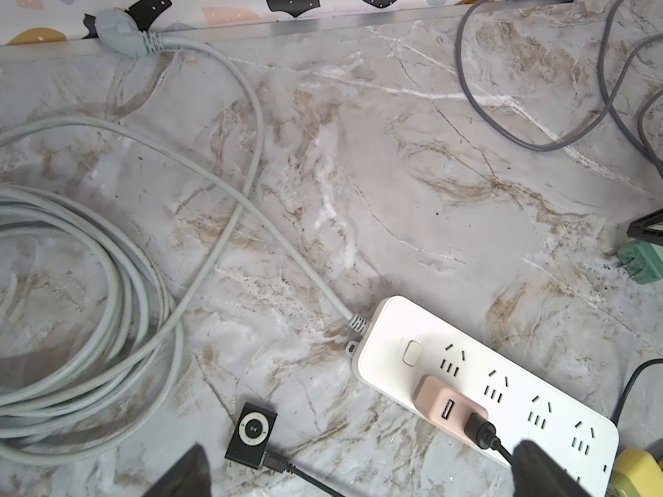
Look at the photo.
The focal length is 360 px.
Does the claw lie to the left of the white power strip here?

Yes

Judging by the picture, is the gripper right of the pink charger or left of it?

left

